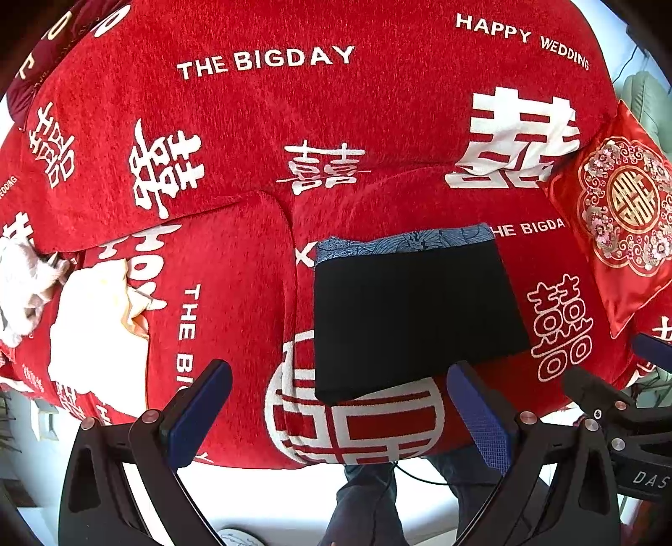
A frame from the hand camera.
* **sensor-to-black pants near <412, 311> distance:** 30.5 centimeters
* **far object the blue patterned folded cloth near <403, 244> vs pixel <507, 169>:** Pixel <507, 169>
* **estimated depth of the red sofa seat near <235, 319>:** 39.5 centimeters
